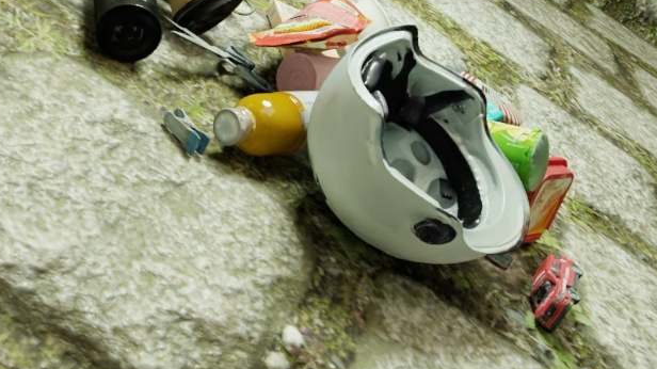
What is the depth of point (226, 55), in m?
1.108
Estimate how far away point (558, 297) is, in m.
1.066
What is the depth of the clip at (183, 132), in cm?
95.6
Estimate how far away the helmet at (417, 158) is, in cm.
100.2
